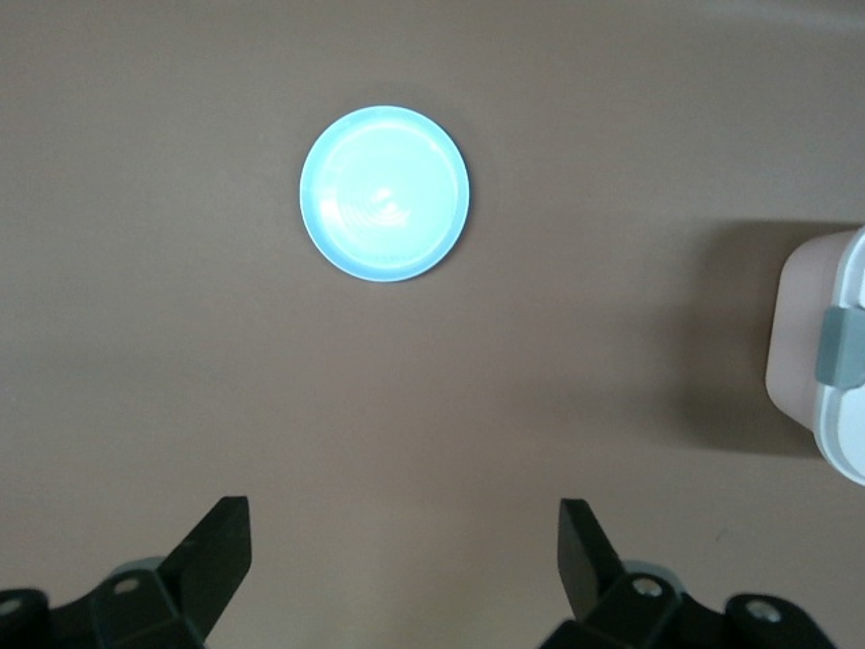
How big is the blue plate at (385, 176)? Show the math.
Physical size ≈ 18.5 cm
Edges: (384, 106), (384, 280)
Size in pixels = 280 - 106 = 174 px
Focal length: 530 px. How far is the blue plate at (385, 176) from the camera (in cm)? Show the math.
Distance = focal length * physical size / size in pixels = 530 * 18.5 / 174 = 56.4 cm
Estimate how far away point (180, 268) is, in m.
0.613
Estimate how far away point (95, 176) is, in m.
0.605
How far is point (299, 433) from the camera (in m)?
0.629
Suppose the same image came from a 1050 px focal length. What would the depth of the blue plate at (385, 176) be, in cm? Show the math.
Distance = focal length * physical size / size in pixels = 1050 * 18.5 / 174 = 111.6 cm
